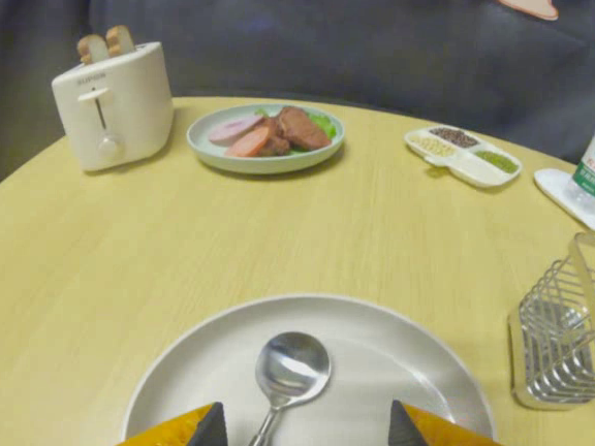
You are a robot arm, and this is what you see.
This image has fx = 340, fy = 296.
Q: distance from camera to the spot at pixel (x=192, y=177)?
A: ~39.8 cm.
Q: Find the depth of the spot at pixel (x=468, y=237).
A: ~31.8 cm.
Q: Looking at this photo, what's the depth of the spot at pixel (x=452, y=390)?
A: ~17.0 cm.
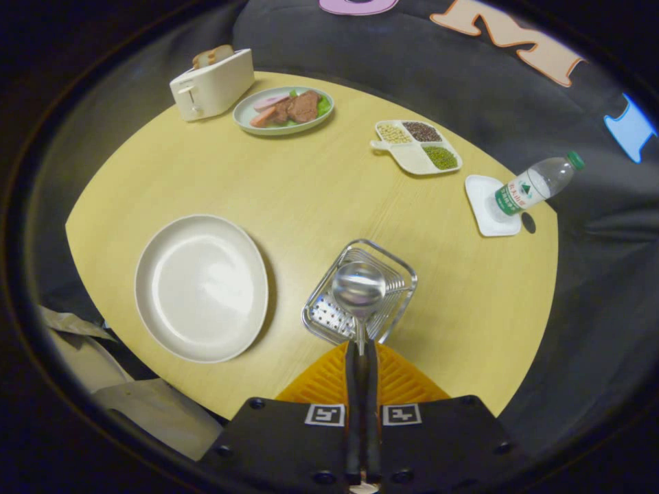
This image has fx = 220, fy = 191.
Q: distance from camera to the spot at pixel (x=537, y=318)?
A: ~28.0 cm.
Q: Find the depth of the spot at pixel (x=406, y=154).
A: ~35.7 cm.
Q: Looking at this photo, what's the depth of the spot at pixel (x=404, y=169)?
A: ~36.2 cm.
